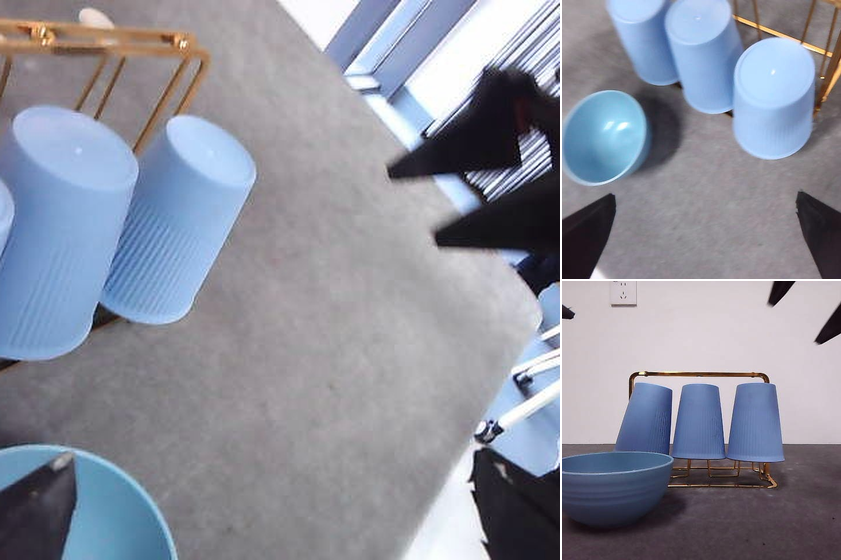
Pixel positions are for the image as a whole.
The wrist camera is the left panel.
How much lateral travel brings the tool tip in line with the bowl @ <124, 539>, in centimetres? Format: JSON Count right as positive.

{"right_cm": -7.6}

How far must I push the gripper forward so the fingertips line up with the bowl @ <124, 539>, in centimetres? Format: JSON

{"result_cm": 14.2}

